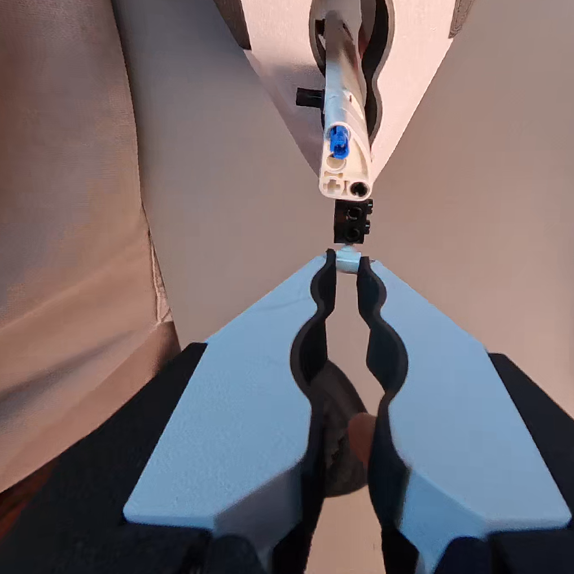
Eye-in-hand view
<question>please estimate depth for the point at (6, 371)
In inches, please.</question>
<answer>It's roughly 11.1 inches from the lens.</answer>
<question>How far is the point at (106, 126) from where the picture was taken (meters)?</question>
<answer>Roughly 0.285 meters from the viewpoint.</answer>
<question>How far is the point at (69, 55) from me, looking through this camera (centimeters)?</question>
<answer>Roughly 26.2 centimeters from the viewpoint.</answer>
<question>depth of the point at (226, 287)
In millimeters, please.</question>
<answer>330 millimeters, roughly.</answer>
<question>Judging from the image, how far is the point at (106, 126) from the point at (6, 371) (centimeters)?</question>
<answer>Roughly 15.0 centimeters in a straight line.</answer>
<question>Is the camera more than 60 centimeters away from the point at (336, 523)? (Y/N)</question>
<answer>N</answer>
